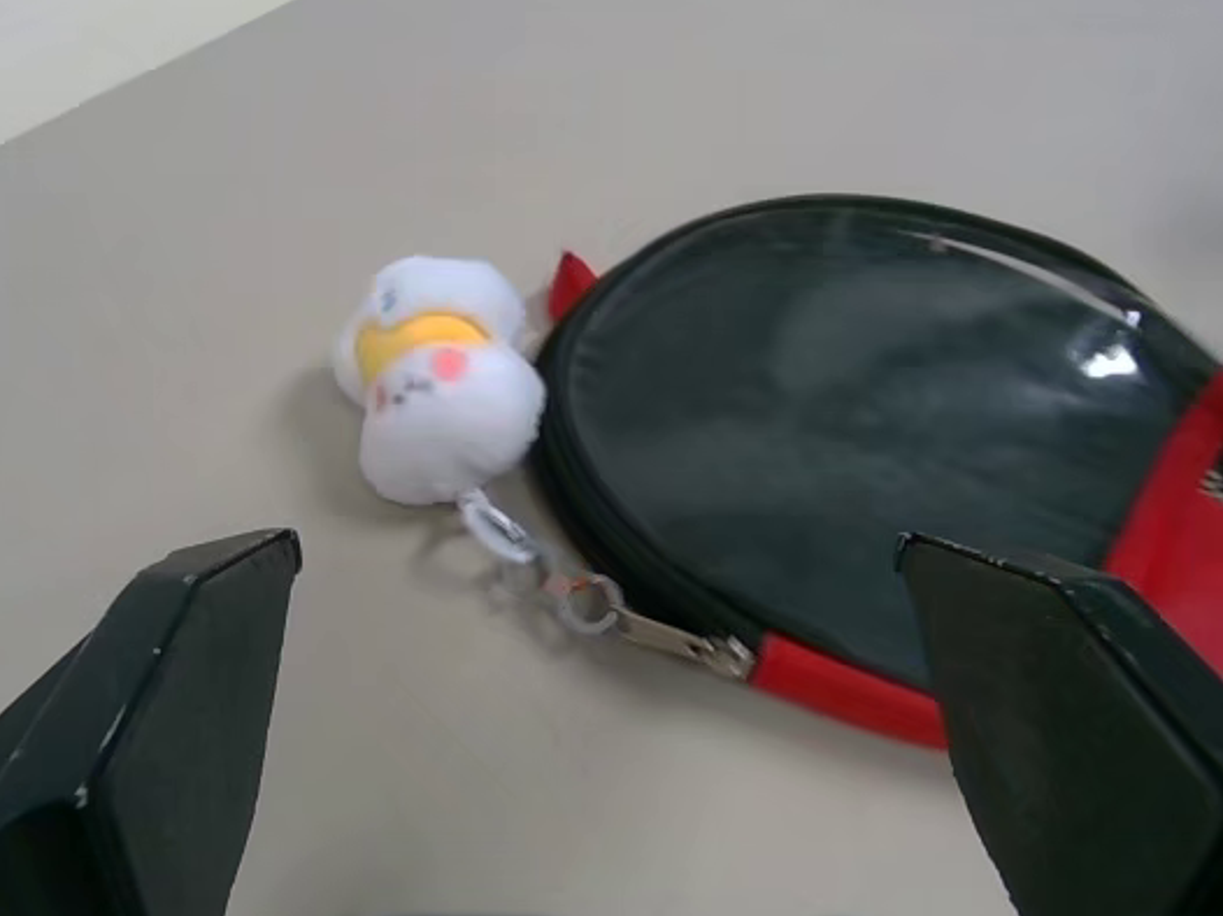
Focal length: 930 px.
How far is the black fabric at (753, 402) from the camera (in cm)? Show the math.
Physical size ≈ 15.1 cm
Edge pixels: (544, 349), (1132, 499)
Size in pixels = √((1132 - 544)² + (499 - 349)²) = 607 px
Depth = focal length × physical size / size in pixels = 930 × 15.1 / 607 = 23.1 cm
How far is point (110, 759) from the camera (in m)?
0.060
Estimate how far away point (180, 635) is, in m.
0.070
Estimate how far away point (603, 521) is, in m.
0.211
